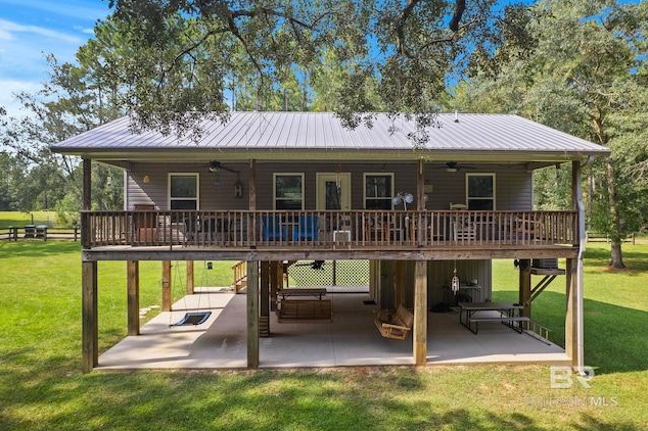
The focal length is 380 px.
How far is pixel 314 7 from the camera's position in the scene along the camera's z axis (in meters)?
8.64

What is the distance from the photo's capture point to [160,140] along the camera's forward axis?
31.5 ft

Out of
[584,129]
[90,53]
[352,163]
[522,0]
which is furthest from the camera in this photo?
[90,53]

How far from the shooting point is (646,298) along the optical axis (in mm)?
15891

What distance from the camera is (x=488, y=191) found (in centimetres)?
1251

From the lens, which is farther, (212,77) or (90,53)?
(90,53)

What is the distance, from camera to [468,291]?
14234mm

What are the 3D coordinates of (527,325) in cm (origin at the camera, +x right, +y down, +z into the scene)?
(637, 343, 1176)

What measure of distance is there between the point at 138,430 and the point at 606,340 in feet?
39.7

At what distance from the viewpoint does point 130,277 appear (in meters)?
11.3

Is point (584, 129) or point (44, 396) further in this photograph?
point (584, 129)

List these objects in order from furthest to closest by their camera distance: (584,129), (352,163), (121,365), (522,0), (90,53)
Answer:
(90,53) → (584,129) → (352,163) → (121,365) → (522,0)

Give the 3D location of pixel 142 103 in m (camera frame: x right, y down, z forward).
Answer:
(-3.73, -2.30, 7.77)

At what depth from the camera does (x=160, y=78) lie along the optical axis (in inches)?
310

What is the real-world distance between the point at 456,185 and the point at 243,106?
2604 cm

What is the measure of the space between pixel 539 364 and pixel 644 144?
13796 millimetres

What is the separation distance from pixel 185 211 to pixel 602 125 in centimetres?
2483

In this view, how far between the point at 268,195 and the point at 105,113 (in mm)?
31711

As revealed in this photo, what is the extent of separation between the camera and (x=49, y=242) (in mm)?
31752

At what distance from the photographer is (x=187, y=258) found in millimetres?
8993

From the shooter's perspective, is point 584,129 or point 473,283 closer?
point 473,283

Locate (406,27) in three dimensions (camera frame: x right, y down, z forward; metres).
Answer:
(1.83, -4.20, 8.39)

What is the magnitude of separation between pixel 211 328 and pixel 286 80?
786 centimetres
